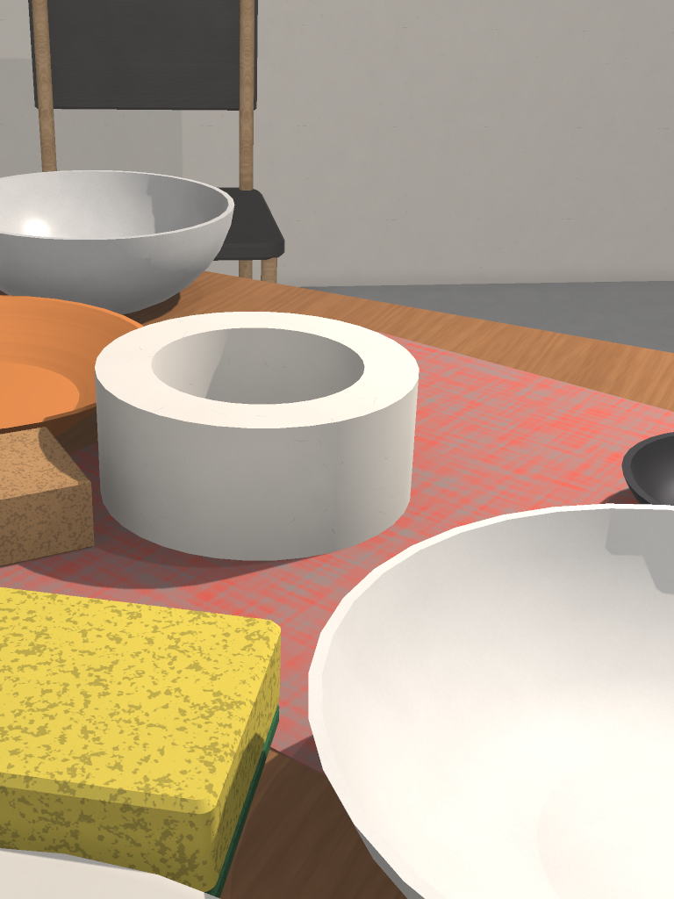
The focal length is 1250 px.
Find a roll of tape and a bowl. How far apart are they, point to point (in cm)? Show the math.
Roll of tape: at (255, 453), depth ≈ 39.7 cm
Bowl: at (108, 213), depth ≈ 70.4 cm
Gap in the image plane ≈ 17.0 cm
Depth gap = 70.4 - 39.7 = 30.7 cm
Straight-line distance = √(gap in the image plane² + depth gap²) = √(17.0² + 30.7²) = 35.1 cm
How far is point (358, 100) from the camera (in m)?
3.246
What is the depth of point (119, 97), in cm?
236.6
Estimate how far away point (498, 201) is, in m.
3.427
